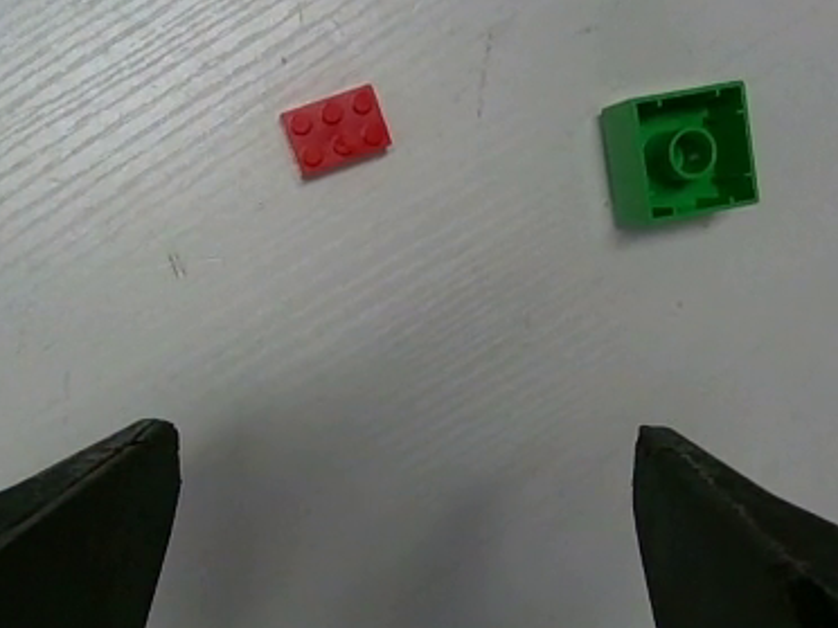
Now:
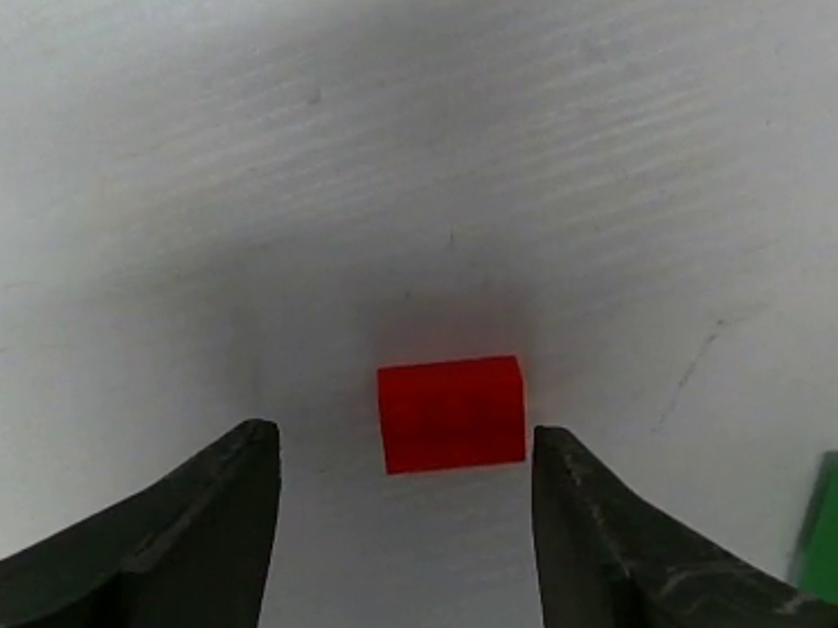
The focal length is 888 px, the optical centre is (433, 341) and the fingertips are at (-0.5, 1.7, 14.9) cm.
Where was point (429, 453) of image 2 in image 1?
[328, 162]
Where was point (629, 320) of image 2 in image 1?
[433, 49]
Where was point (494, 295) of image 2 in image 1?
[340, 49]
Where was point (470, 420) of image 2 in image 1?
[351, 132]
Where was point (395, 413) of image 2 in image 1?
[299, 141]
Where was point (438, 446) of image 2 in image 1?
[333, 155]
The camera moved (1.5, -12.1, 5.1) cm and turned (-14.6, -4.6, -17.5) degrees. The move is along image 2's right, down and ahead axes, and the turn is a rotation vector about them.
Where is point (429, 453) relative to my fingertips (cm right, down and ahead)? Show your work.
Match in image 1: (328, 162)
Lens distortion: small
With the camera's turn undone = (328, 162) rotated by (14.6, 4.6, 17.5) degrees = (493, -102)
Shift in y = -102 - 453 = -555 px
Pixels from centre = -102 - 341 = -443 px
Depth = (focal length * move down - pixels from centre * move ahead) / shift = (888 * (-12.1) - (-443) * 5.1) / (-555) = (-10744.8 - (-2259.3)) / (-555) = -8485.5 / (-555) = 15.3 cm
Right of the camera = (x - centre x) * depth / focal length = (429 - 433) * 15.3 / 888 = -0.1 cm
Down from the camera = (y - centre y) * depth / focal length = (453 - 341) * 15.3 / 888 = 1.9 cm
From the fingertips = (right, down, depth) - fingertips = (-0.1, 1.9, 15.3) - (-0.5, 1.7, 14.9) = (0.4, 0.2, 0.4) cm
If I closed now, would that point be between the fingertips? yes
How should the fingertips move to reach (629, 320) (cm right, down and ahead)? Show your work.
Match in image 1: (433, 49)
Lens distortion: small
With the camera's turn undone = (433, 49) rotated by (14.6, 4.6, 17.5) degrees = (646, -203)
Shift in y = -203 - 320 = -523 px
Pixels from centre = -203 - 341 = -544 px
Depth = (focal length * move down - pixels from centre * move ahead) / shift = (888 * (-12.1) - (-544) * 5.1) / (-523) = (-10744.8 - (-2774.4)) / (-523) = -7970.4 / (-523) = 15.2 cm
Right of the camera = (x - centre x) * depth / focal length = (629 - 433) * 15.2 / 888 = 3.4 cm
Down from the camera = (y - centre y) * depth / focal length = (320 - 341) * 15.2 / 888 = -0.4 cm
From the fingertips = (right, down, depth) - fingertips = (3.4, -0.4, 15.2) - (-0.5, 1.7, 14.9) = (3.9, -2.1, 0.3) cm
If I closed now, would that point be between the fingertips? no
